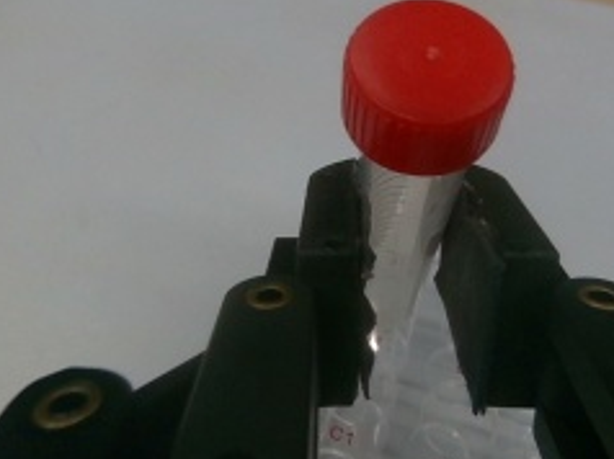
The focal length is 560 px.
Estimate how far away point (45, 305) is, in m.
0.220
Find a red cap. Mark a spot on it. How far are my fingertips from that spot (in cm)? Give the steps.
Where the fingertips would meet: at (391, 212), depth ≈ 11.2 cm
Red cap: at (429, 70), depth ≈ 6.3 cm
Forward = object depth − fingertip depth = 6.3 − 11.2 = -4.9 cm
Right of the fingertips ≈ 0.0 cm
Down from the fingertips ≈ -1.9 cm
Distance = √(forward² + right² + down²) = √((-4.9)² + 0.0² + (-1.9)²) = 5.3 cm
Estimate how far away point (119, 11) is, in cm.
33.7
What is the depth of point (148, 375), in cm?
20.4
